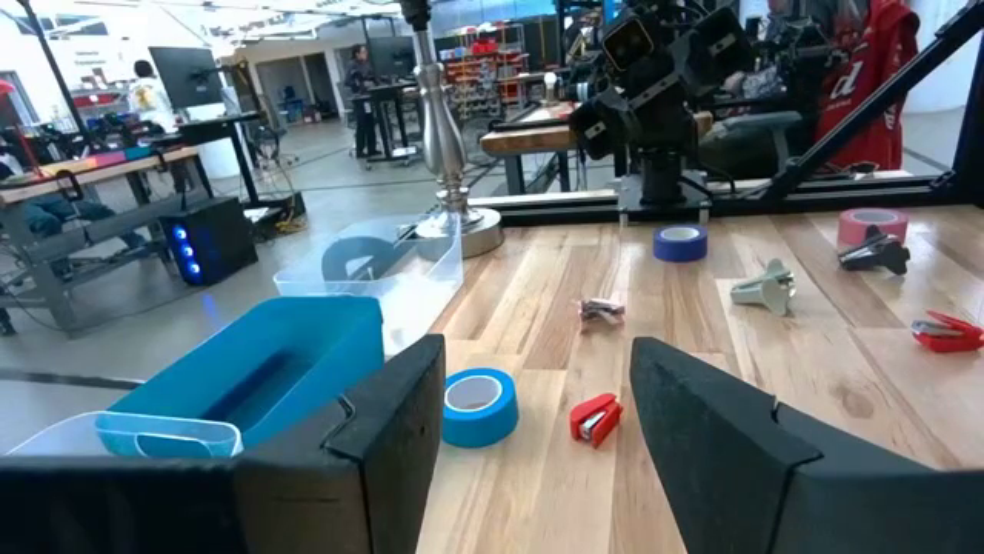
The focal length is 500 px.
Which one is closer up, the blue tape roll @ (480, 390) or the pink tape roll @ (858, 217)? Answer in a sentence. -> Depth-wise, of the blue tape roll @ (480, 390) and the pink tape roll @ (858, 217), the nearer is the blue tape roll.
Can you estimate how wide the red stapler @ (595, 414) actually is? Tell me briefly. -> In reality, the red stapler @ (595, 414) is 0.027 metres wide.
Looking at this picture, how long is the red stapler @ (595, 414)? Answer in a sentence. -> At full length, the red stapler @ (595, 414) measures close to 0.042 metres.
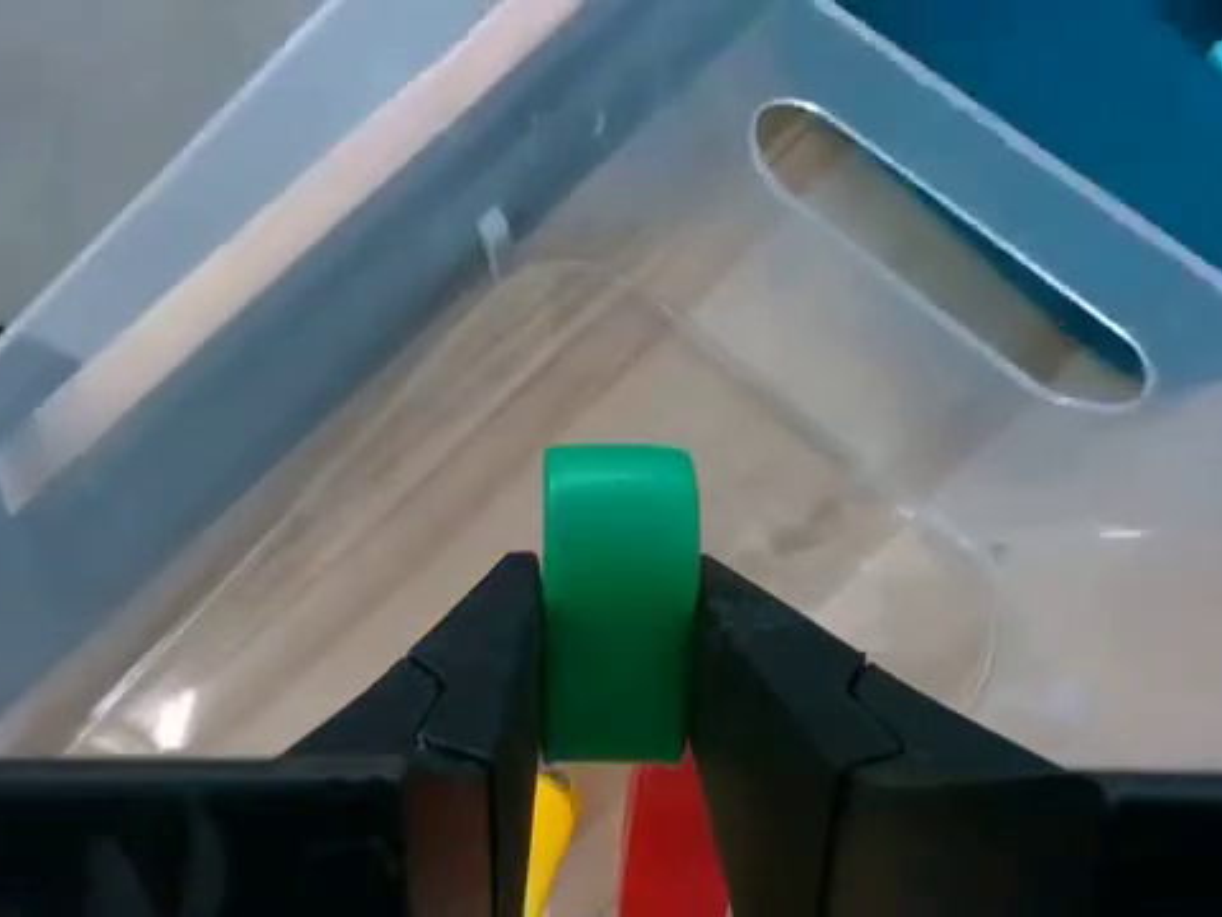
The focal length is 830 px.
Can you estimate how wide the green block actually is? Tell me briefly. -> In reality, the green block is 0.016 metres wide.
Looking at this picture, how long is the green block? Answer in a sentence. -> At full length, the green block measures close to 0.035 metres.
